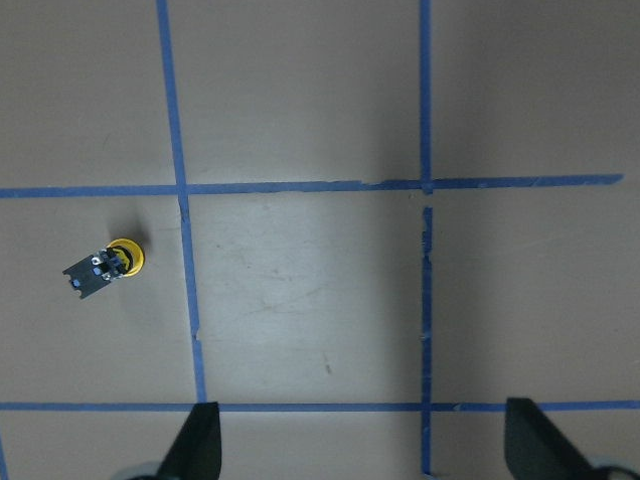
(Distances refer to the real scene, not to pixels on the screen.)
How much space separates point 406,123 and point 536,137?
0.408 ft

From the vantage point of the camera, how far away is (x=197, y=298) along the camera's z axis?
1.594ft

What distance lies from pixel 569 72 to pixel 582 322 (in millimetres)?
246

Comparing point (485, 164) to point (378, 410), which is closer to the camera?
point (485, 164)

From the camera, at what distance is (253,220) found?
1.533ft

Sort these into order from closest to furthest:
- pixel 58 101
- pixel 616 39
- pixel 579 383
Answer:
pixel 616 39, pixel 58 101, pixel 579 383

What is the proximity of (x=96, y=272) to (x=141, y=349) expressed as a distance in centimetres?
13.1

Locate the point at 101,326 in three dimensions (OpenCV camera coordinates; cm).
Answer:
(-23.2, 9.2, 49.6)

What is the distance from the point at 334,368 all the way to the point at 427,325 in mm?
108

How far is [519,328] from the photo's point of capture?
1.571 feet

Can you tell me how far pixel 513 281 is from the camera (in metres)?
0.469

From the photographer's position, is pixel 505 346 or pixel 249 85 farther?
pixel 505 346

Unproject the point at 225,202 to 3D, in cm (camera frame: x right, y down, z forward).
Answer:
(-9.4, -3.7, 46.5)

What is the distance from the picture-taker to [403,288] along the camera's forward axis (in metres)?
0.475

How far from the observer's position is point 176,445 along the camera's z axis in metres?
0.119

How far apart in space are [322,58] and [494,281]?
275 mm

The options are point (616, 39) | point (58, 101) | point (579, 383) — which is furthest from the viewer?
point (579, 383)

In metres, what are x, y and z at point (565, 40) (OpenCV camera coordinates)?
(0.223, -0.182, 0.423)

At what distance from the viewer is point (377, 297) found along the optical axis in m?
0.478

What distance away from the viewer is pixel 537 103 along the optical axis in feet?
1.427

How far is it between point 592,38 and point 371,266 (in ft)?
0.955

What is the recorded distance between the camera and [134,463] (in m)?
0.528
